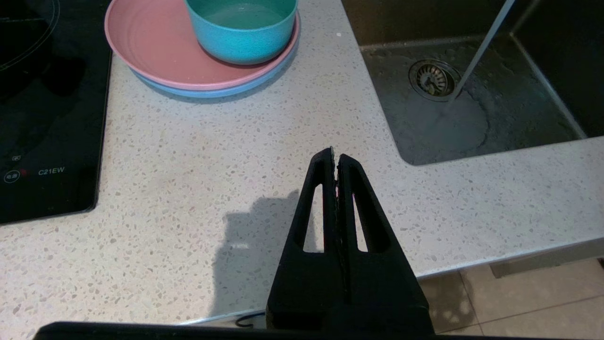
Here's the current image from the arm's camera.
Operator: What is the distance between the camera and pixel (136,41)? Roughly is fine. Reply in plain English.
Robot: Along the camera's viewing axis, pixel (136,41) is 33 centimetres out.
Operator: Distance of pixel (566,309) from camera < 70 centimetres? True or false?
Robot: false
Operator: Find the distance between pixel (533,317) and the camera. Roughly is fine. Reply in plain English.
Robot: The z-distance from the camera to pixel (533,317) is 97 centimetres.
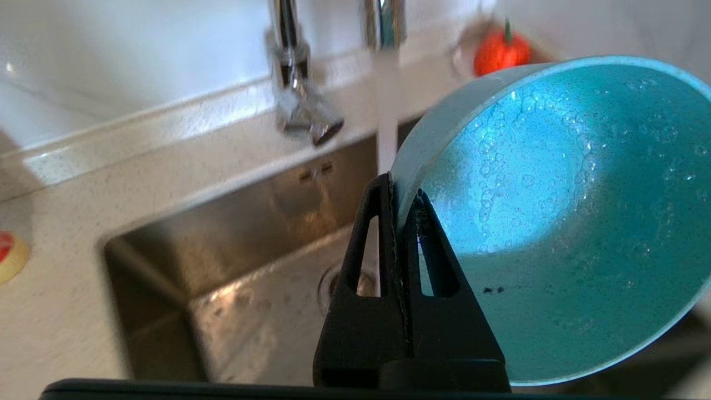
Operator: What is the distance between the camera and pixel (85,108)? Roughly is fine. Reply in plain English.
Robot: Along the camera's viewing axis, pixel (85,108) is 37 centimetres out.
Operator: Distance of pixel (238,74) from camera < 30 centimetres? True or false?
Robot: false
Operator: Find the distance between pixel (260,116) and the camera. Roughly is fine. Reply in plain English.
Robot: The z-distance from the camera to pixel (260,116) is 48 centimetres.
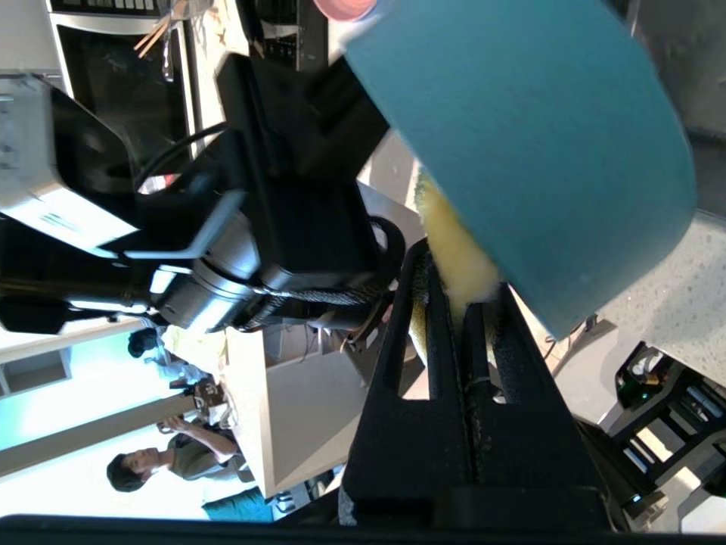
Operator: What is the distance between the camera and pixel (86,68)? Roughly is fine. Reply in plain English.
Robot: Along the camera's viewing axis, pixel (86,68) is 118 centimetres out.
Operator: Distance of pixel (723,294) from camera < 10 centimetres? True or false?
Robot: false
Operator: Find the distance between pixel (335,434) and the camera. Roughly is fine. Reply in plain English.
Robot: The z-distance from the camera to pixel (335,434) is 195 centimetres.
